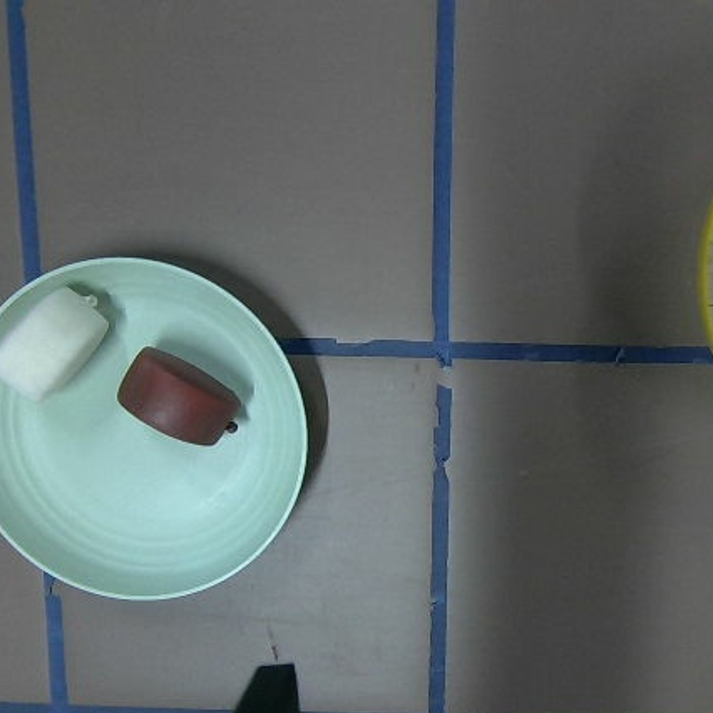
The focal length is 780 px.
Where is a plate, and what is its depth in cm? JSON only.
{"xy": [129, 536], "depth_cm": 47.8}
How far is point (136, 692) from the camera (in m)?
0.501
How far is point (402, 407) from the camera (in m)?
0.471
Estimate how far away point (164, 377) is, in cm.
42.6
